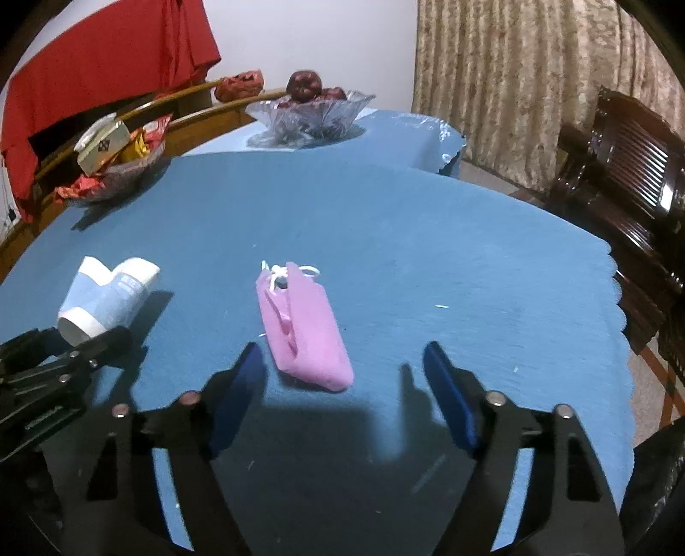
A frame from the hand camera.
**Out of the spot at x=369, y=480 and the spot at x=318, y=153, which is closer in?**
The spot at x=369, y=480.

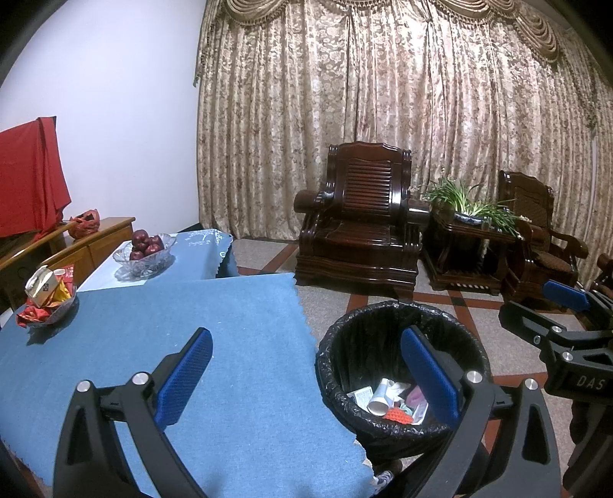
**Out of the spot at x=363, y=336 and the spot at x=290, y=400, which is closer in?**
The spot at x=290, y=400.

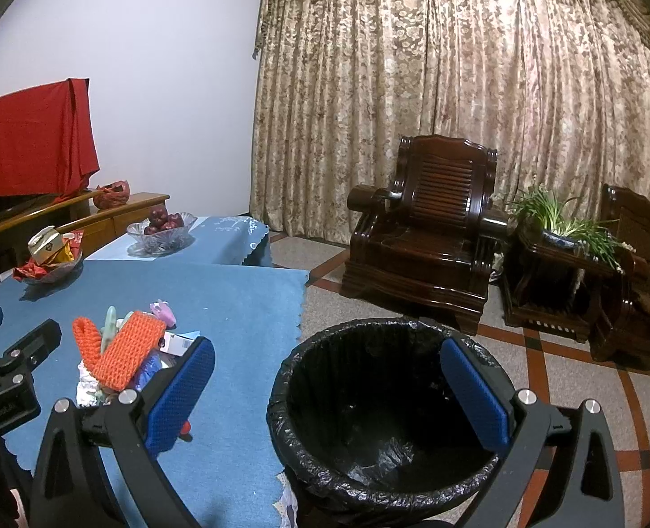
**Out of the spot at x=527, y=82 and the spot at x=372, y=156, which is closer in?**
The spot at x=527, y=82.

